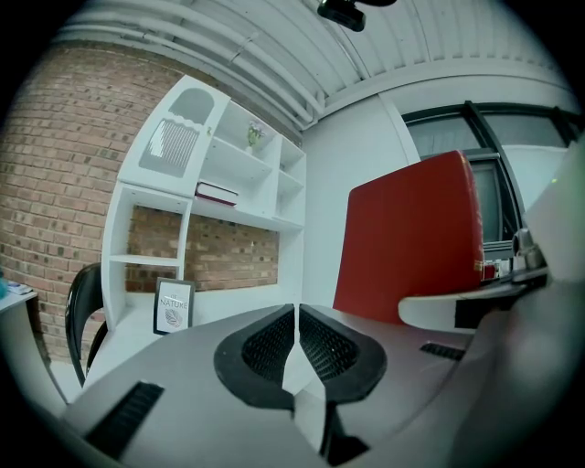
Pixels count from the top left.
Need the closer of the spot at x=357, y=289 and the shelf at x=212, y=206 to the camera. Answer in a sentence.

I'd say the spot at x=357, y=289.

Tell me the depth offset from the spot at x=335, y=355 to the spot at x=377, y=174. (Unit: cm) Tell me briefly.

85.4 cm.

How far off is the spot at x=338, y=117 from whoever took this picture (cm)? Tell me briefly.

Somewhere near 120.5 cm.

Estimate how far from the lens the spot at x=188, y=234 is. (Unit: cm) Tell me briefly.

Close to 68.0 cm.

Please determine whether the spot at x=289, y=300 is closer to the camera than the spot at x=328, y=344. True or false?

false

Based on this photo, what's the distance between the shelf at x=212, y=206 and the spot at x=188, y=234 (cm)? Tell me briefly.

Around 30.1 cm.

Estimate, in the real 3D scene, the distance from the spot at x=338, y=117 to the spot at x=335, y=355. (Unit: cm) Tell me briefly.

Just about 184.7 cm.

Please estimate how far the spot at x=357, y=289 lies from the spot at x=377, y=174. (Unit: cm) Tell me briefly.

About 108.8 cm, straight-line.

